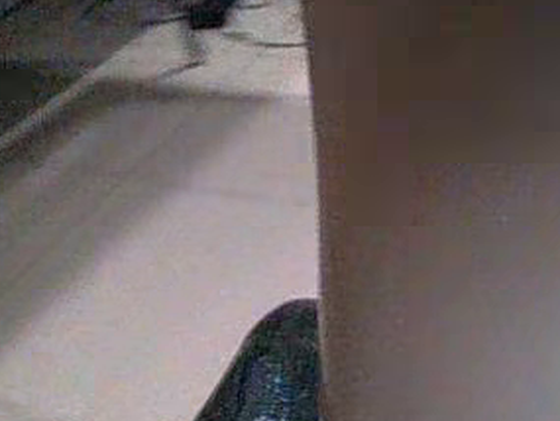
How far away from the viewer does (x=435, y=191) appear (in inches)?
2.00

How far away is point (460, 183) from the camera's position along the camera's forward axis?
50mm

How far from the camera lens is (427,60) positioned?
0.048 metres

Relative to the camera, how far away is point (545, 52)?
0.046m
